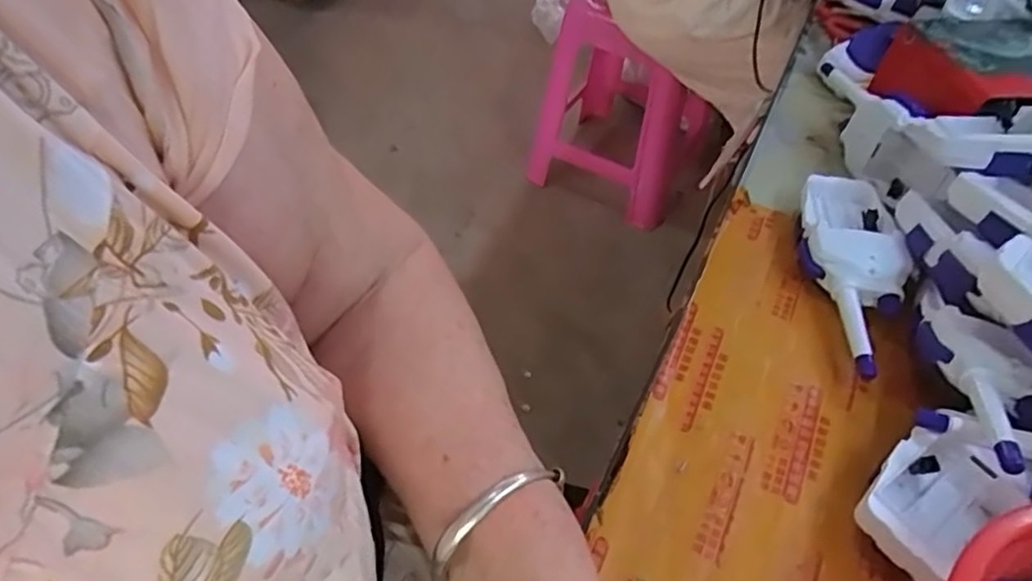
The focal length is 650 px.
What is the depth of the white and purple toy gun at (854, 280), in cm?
43.2
